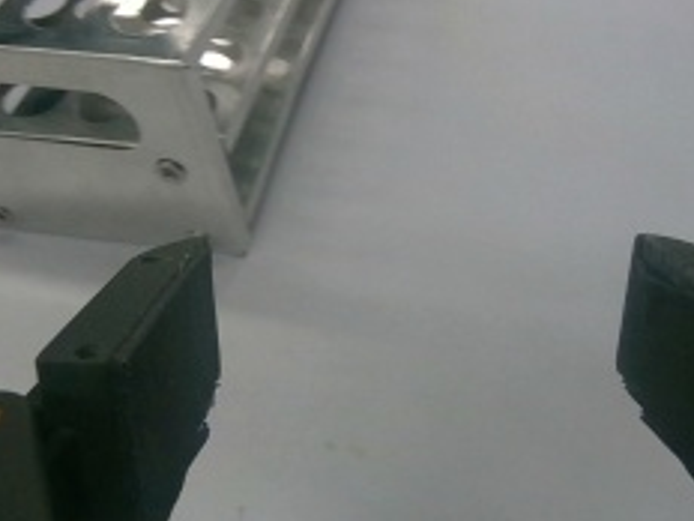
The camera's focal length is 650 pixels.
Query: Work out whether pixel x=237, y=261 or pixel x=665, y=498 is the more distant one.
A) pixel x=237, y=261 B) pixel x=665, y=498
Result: A
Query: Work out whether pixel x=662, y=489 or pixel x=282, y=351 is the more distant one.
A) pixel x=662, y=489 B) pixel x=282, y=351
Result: B
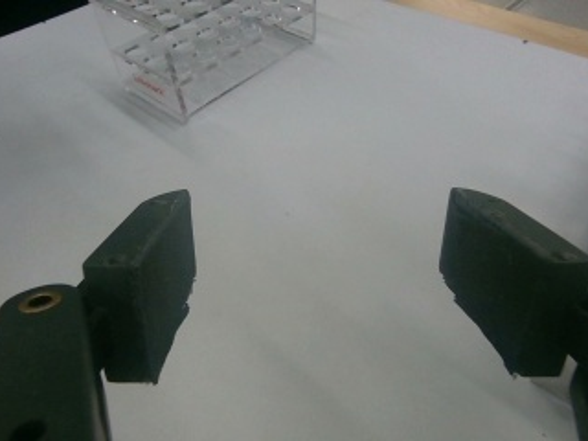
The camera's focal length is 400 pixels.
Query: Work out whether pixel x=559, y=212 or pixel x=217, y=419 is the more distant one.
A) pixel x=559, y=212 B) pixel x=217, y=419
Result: A
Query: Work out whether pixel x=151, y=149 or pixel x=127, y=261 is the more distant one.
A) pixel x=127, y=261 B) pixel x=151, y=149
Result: B
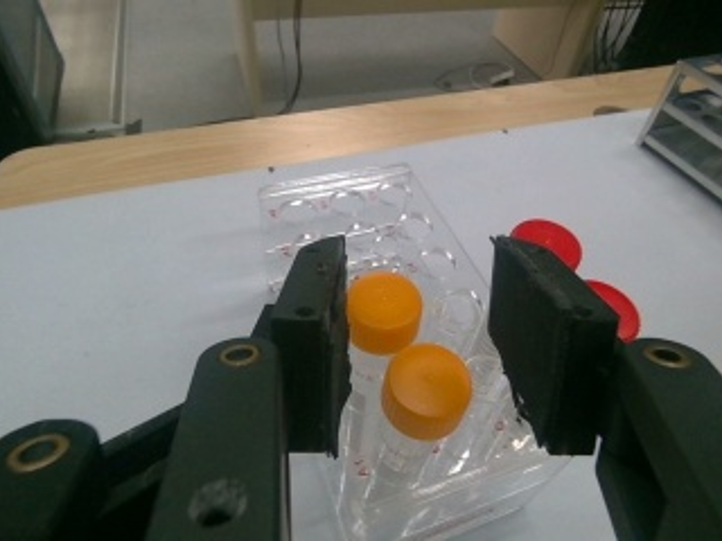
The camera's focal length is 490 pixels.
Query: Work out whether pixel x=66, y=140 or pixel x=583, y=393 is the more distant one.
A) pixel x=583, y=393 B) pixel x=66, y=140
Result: B
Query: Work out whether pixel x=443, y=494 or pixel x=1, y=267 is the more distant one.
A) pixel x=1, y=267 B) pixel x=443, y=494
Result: A
